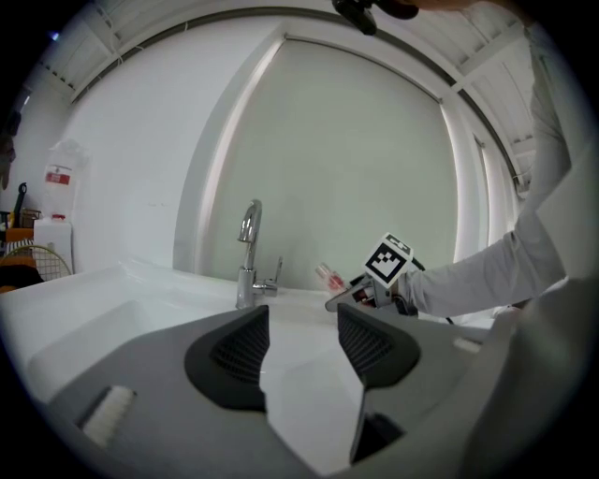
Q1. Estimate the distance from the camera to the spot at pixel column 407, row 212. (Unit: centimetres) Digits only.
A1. 62.4

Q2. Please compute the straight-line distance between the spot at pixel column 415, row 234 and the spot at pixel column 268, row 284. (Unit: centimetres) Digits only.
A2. 75.9

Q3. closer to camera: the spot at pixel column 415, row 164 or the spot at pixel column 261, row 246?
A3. spot at pixel column 261, row 246

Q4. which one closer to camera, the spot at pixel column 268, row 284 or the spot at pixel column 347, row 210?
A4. spot at pixel column 268, row 284

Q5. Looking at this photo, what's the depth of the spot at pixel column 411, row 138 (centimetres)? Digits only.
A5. 64.2

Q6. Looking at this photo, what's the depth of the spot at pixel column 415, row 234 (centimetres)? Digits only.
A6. 63.2

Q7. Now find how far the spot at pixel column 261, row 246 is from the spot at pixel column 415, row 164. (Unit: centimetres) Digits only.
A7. 94.7

